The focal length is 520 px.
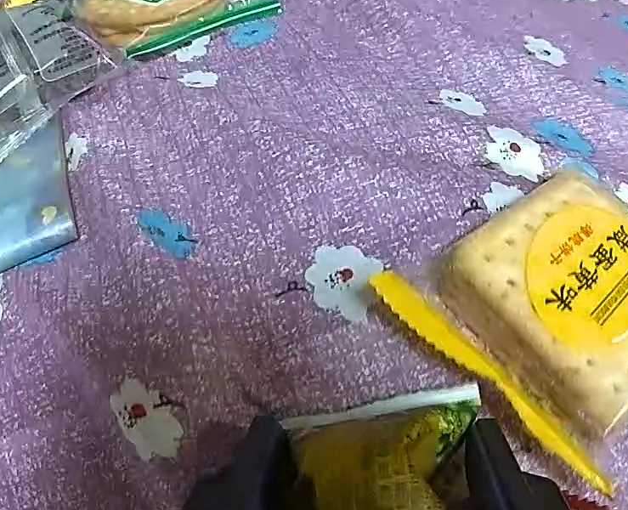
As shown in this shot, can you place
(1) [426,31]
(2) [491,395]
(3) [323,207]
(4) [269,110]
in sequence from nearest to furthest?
(2) [491,395]
(3) [323,207]
(4) [269,110]
(1) [426,31]

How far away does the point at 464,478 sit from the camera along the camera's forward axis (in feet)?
0.323

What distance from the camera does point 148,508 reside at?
118mm

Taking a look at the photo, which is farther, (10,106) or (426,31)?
(426,31)

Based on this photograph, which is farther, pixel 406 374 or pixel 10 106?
pixel 10 106

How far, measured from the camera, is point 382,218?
6.57 inches

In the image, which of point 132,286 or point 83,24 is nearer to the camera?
point 132,286

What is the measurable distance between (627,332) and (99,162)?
0.602 feet

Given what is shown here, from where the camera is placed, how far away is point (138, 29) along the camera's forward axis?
216 millimetres

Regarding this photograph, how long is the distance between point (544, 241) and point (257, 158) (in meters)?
0.100

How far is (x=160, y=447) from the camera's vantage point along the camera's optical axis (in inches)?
4.97

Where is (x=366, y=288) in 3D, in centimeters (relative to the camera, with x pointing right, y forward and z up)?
(1.5, 15.2, -1.0)

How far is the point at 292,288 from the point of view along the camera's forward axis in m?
0.153

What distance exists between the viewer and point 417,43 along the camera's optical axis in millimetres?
229

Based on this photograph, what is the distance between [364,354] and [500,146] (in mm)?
102

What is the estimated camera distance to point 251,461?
0.095m

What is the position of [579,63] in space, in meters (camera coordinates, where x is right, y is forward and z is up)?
(0.135, 0.233, 0.103)

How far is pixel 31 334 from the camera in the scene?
0.473 ft

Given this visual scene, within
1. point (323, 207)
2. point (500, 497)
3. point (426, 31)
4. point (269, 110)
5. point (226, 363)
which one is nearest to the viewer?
point (500, 497)

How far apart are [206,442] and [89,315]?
0.177ft

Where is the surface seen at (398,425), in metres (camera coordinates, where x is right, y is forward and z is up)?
(0.016, 0.099, -0.034)

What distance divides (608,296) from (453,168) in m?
0.074
